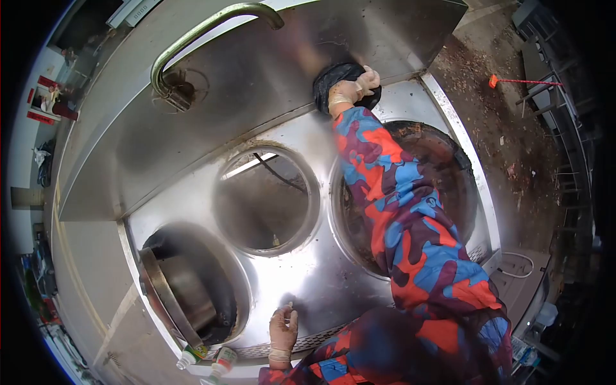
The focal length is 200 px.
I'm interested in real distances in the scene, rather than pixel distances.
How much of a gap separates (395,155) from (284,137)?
32.6 centimetres

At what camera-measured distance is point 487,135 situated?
116.1 cm

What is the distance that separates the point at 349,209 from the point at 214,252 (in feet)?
1.239

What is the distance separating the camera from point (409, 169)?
0.872ft

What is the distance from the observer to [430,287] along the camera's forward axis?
0.502 ft

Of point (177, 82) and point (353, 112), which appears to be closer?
point (177, 82)

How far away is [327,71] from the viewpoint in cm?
35.7

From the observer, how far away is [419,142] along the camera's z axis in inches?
17.44

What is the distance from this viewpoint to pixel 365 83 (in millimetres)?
376

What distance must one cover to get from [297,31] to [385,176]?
435 mm

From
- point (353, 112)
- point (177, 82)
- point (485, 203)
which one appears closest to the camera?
point (177, 82)

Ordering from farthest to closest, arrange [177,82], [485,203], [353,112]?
[485,203] > [353,112] > [177,82]

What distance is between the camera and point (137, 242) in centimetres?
56.3

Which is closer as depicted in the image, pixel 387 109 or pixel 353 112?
pixel 353 112

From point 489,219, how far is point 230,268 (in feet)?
2.626

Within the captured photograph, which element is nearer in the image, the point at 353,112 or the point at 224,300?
the point at 353,112

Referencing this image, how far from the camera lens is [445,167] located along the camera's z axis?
0.453 meters

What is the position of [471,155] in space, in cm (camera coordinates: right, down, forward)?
(51.1, -11.0, 44.4)

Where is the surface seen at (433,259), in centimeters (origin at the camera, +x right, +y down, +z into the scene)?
(13.2, 7.2, 16.7)

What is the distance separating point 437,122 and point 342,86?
14.10 inches

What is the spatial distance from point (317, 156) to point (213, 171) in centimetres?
30.5

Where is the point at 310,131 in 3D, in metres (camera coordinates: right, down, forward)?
(0.009, -0.165, 0.530)

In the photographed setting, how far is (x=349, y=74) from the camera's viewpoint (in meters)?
0.350
